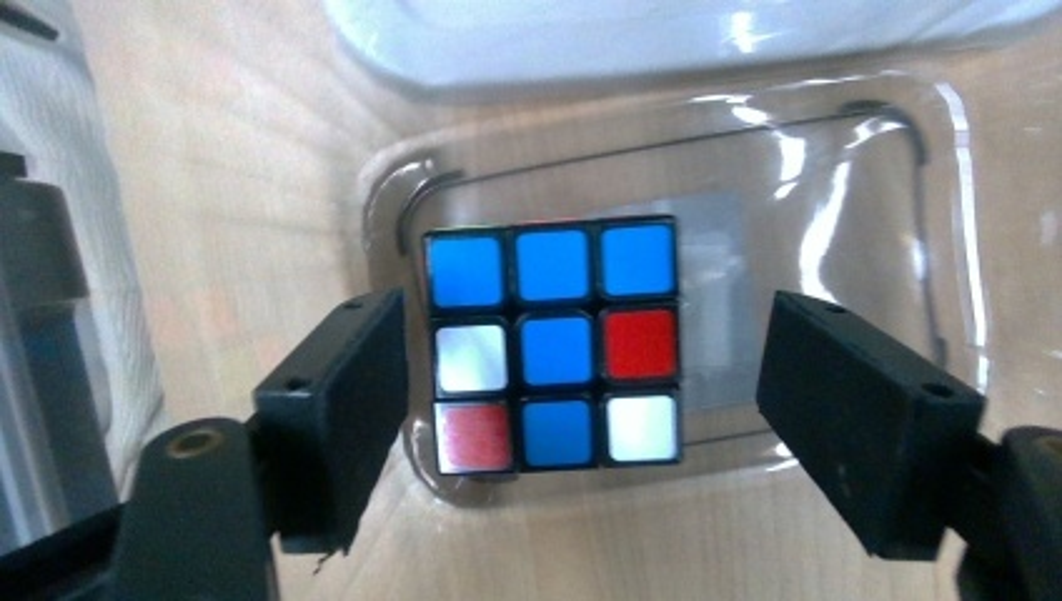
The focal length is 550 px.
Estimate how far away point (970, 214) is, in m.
0.18
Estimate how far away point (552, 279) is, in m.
0.12
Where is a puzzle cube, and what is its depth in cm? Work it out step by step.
Pixel: (552, 341)
Endpoints: (548, 224), (563, 469)
Size in pixels = sqrt((563 - 548)^2 + (469 - 224)^2) = 245 px
Actual size: about 5.6 cm
Depth = focal length * actual size / size in pixels = 550 * 5.6 / 245 = 12.6 cm
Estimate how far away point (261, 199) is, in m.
0.18
